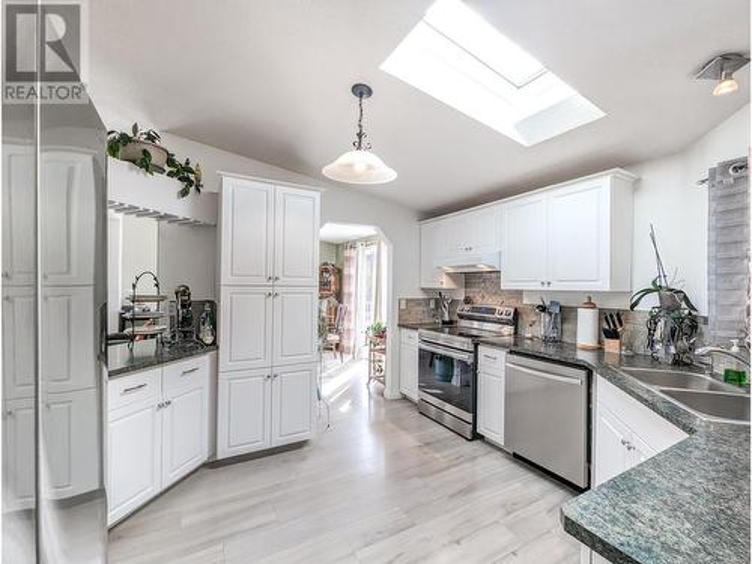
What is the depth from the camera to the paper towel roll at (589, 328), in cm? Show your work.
Edges: (587, 307), (587, 349)
Physical size across the view ≈ 33.4 cm
Size in pixels = 349 − 307 = 42 px
Focal length ≈ 340 px
Depth = focal length × physical size ÷ size in pixels = 340 × 33.4 ÷ 42 = 270.4 cm
